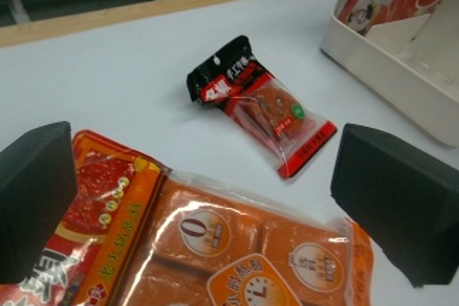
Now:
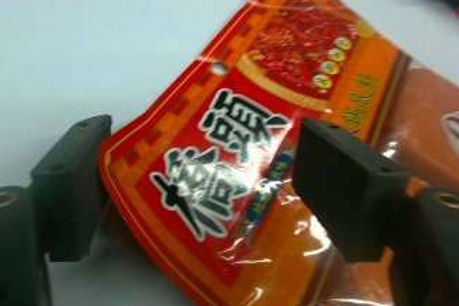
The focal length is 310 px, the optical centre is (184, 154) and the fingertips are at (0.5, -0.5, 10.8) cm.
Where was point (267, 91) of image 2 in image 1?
[66, 239]
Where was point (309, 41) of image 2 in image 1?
[98, 189]
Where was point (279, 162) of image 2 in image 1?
[69, 293]
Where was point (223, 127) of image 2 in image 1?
[32, 277]
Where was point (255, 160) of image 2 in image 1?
[53, 296]
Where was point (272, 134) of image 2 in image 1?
[65, 272]
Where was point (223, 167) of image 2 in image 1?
out of view
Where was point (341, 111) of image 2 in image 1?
[114, 239]
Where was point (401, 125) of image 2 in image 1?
[151, 237]
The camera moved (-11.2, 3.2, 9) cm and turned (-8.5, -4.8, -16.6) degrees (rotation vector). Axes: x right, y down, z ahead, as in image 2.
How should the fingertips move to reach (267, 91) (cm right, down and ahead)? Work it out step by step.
In image 1: (66, 239)
Lens distortion: small
Corrected for the turn = (66, 239) rotated by (8.5, 4.8, 16.6) degrees = (85, 159)
Disparity in x = 85 - 267 = -182 px
Pixels from centre = 85 - 184 = -99 px
Depth = (focal length × move right - pixels from centre × move ahead) / disparity = (310 × (-11.2) - (-99) × 9) / (-182) = (-3472 - (-891)) / (-182) = -2581 / (-182) = 14.2 cm
Right of the camera = (x - centre x) × depth / focal length = (267 - 184) × 14.2 / 310 = 3.8 cm
Down from the camera = (y - centre y) × depth / focal length = (91 - 154) × 14.2 / 310 = -2.9 cm
From the fingertips = (right, down, depth) - fingertips = (3.8, -2.9, 14.2) - (0.5, -0.5, 10.8) = (3.3, -2.4, 3.4) cm
Is that point where the fingertips would close? no
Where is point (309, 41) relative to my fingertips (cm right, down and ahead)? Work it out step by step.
In image 1: (98, 189)
Lens distortion: small
Corrected for the turn = (98, 189) rotated by (8.5, 4.8, 16.6) degrees = (125, 121)
Disparity in x = 125 - 309 = -184 px
Pixels from centre = 125 - 184 = -59 px
Depth = (focal length × move right - pixels from centre × move ahead) / disparity = (310 × (-11.2) - (-59) × 9) / (-184) = (-3472 - (-531)) / (-184) = -2941 / (-184) = 16.0 cm
Right of the camera = (x - centre x) × depth / focal length = (309 - 184) × 16.0 / 310 = 6.5 cm
Down from the camera = (y - centre y) × depth / focal length = (41 - 154) × 16.0 / 310 = -5.8 cm
From the fingertips = (right, down, depth) - fingertips = (6.5, -5.8, 16.0) - (0.5, -0.5, 10.8) = (6.0, -5.3, 5.2) cm
Is that point where the fingertips would close? no
